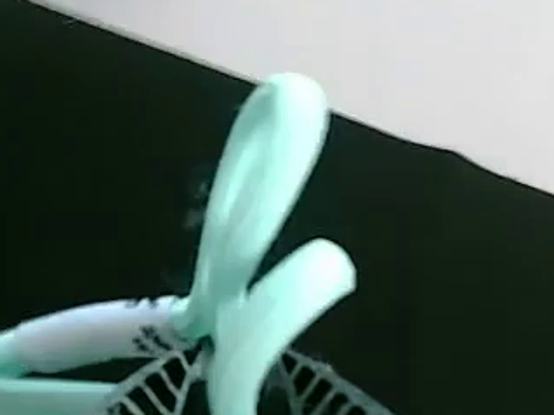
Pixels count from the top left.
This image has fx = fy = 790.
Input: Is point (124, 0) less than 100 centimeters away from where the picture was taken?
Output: yes
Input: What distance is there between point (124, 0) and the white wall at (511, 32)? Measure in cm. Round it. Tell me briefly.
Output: Approximately 27 centimeters.
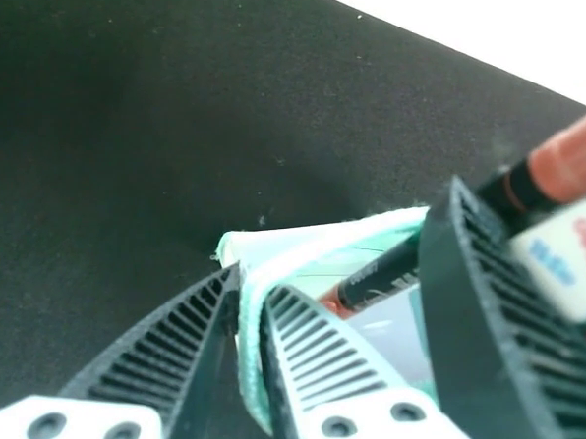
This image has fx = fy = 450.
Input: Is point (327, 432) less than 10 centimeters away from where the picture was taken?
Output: yes
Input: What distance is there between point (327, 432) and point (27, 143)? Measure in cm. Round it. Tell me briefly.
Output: Approximately 23 centimeters.
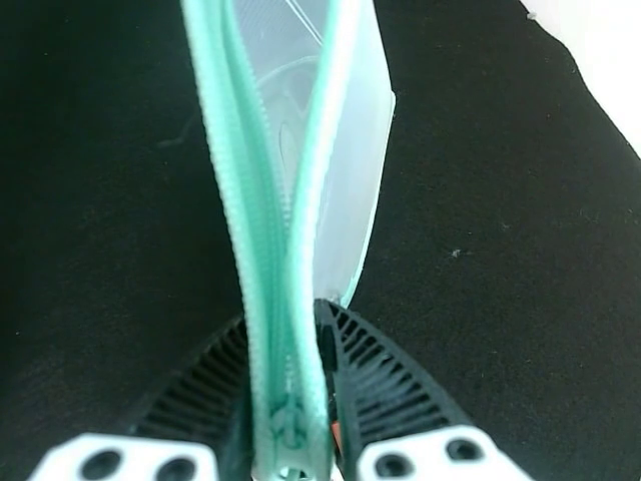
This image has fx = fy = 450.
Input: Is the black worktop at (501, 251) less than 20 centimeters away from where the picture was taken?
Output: no
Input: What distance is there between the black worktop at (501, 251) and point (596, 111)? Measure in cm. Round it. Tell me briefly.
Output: Approximately 13 centimeters.
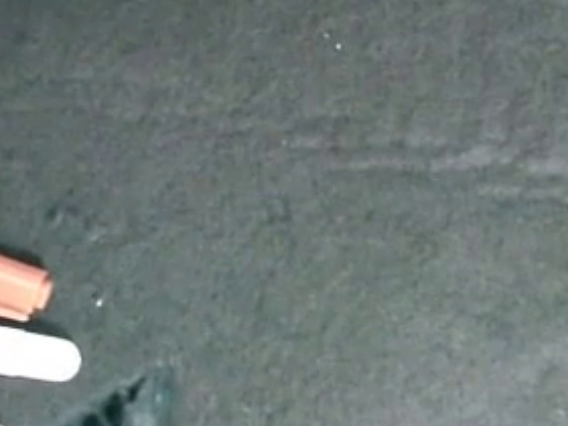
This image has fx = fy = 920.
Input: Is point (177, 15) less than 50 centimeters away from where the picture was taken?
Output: yes
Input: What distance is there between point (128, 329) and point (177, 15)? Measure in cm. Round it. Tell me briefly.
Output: Approximately 9 centimeters.
